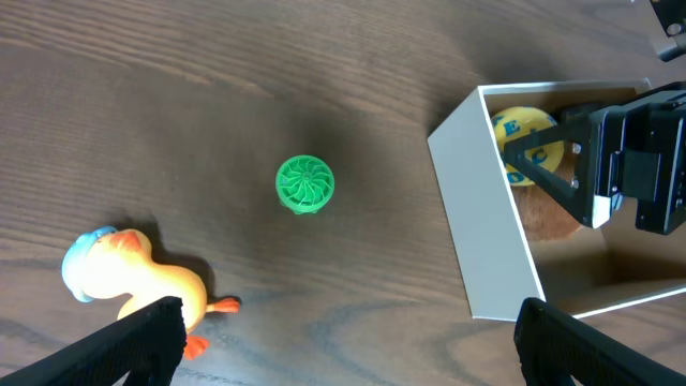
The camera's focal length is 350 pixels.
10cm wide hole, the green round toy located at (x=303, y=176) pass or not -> yes
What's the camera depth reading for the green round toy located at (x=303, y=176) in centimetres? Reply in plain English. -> The distance between the lens and the green round toy located at (x=303, y=176) is 30.3cm.
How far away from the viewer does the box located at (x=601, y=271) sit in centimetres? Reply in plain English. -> From the lens, the box located at (x=601, y=271) is about 37.0cm away.
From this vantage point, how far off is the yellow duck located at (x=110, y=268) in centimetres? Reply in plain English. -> Looking through the camera, the yellow duck located at (x=110, y=268) is about 24.1cm away.
